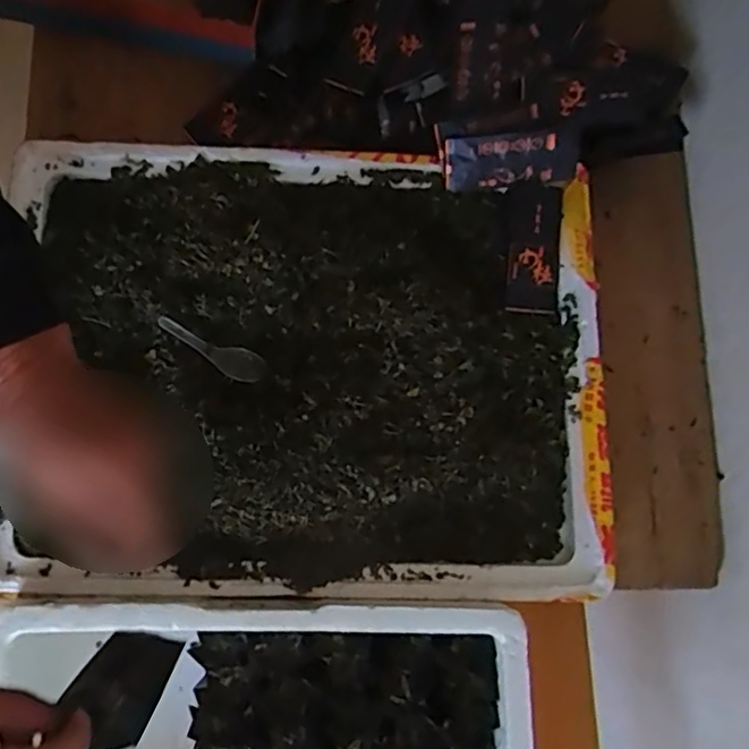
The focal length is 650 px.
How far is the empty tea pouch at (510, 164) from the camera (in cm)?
67.1
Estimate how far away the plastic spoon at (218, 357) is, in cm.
64.0
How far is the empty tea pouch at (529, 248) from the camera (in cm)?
67.5
